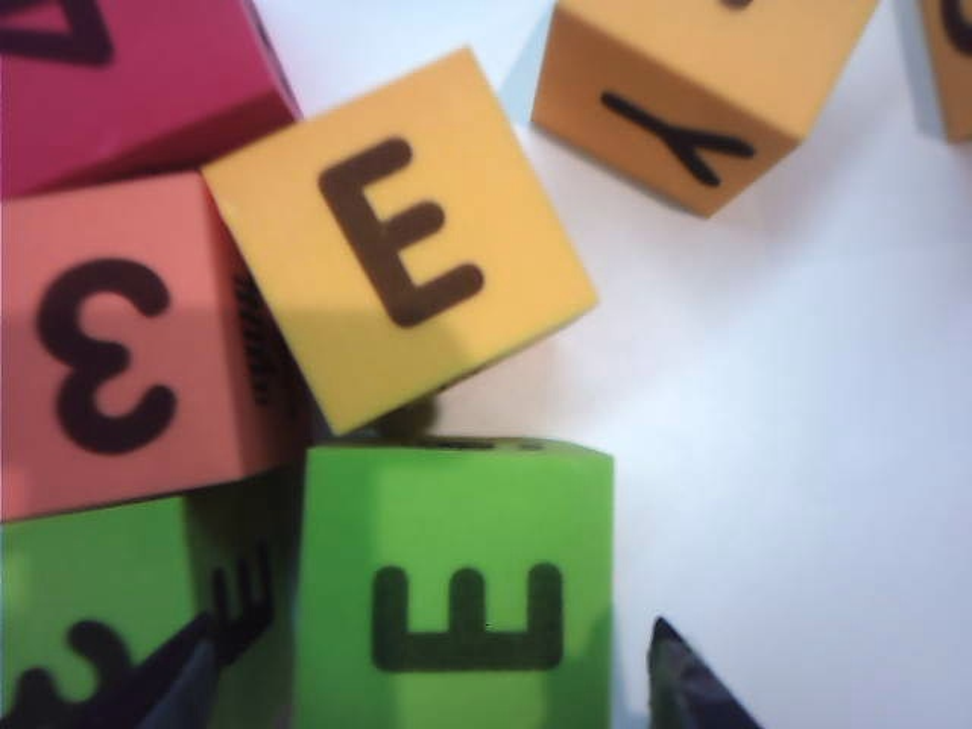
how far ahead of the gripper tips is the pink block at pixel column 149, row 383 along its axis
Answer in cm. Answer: 3.0cm.
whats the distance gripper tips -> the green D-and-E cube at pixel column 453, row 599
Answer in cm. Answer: 1.7cm.
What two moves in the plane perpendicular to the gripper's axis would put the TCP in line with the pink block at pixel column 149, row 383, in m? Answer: Left 0.047m / up 0.023m.
